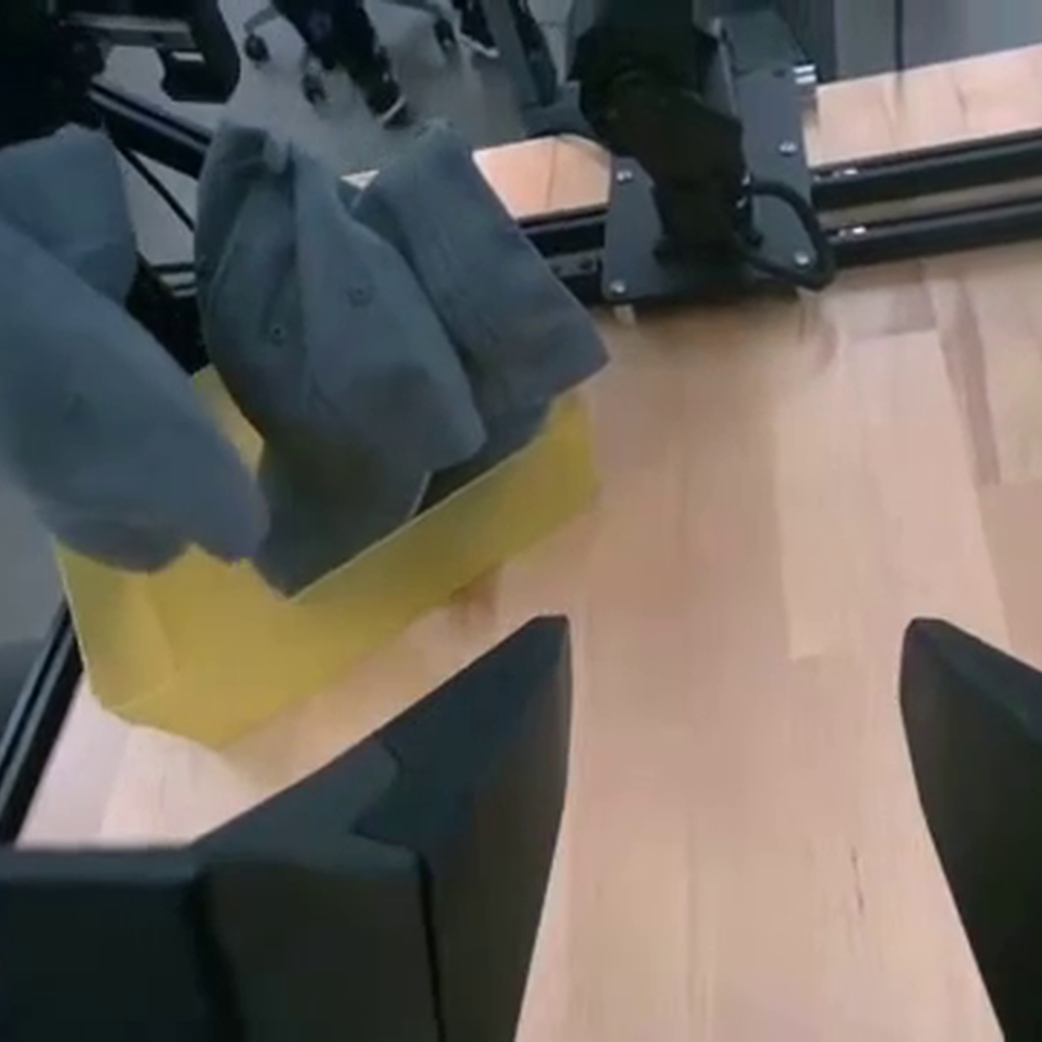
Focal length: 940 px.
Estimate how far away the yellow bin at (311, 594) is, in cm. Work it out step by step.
Real size ≈ 23.7 cm
Opposite edges: (84, 663), (572, 517)
Size in the image = √((572 - 84)² + (663 - 517)²) = 509 px
Distance = focal length · real size / size in the image = 940 · 23.7 / 509 = 43.8 cm
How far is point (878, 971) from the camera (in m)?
0.339
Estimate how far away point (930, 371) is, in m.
0.501
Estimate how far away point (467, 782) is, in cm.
6.7
